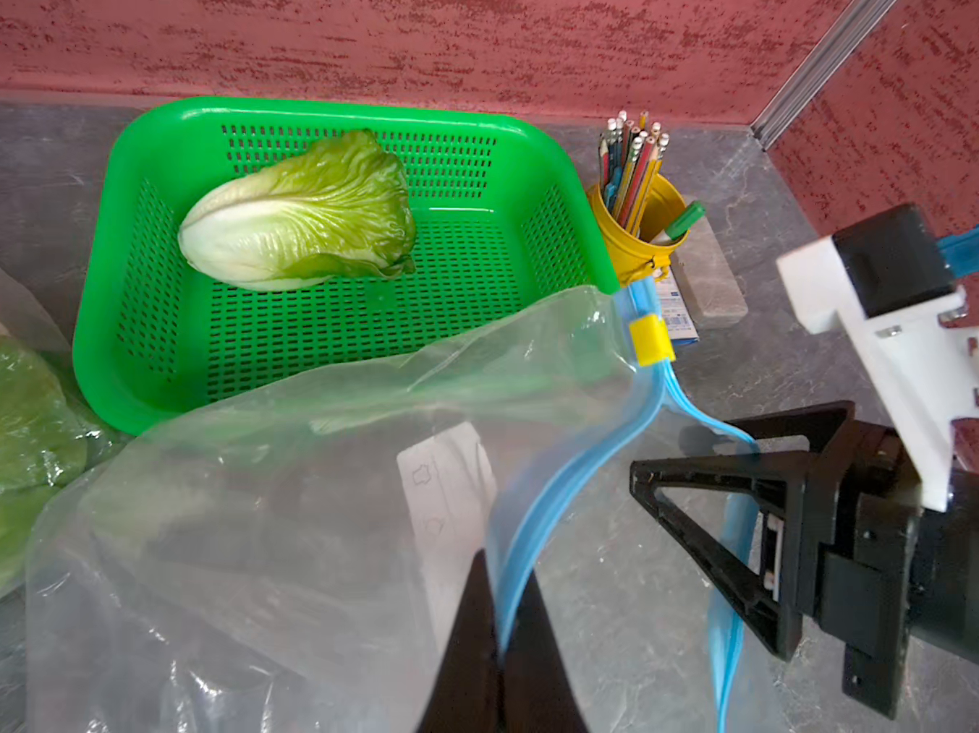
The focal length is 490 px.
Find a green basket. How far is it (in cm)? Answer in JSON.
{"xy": [336, 109], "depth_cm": 42.6}
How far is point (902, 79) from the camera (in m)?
0.652
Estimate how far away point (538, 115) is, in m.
0.674
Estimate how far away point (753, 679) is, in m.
0.383
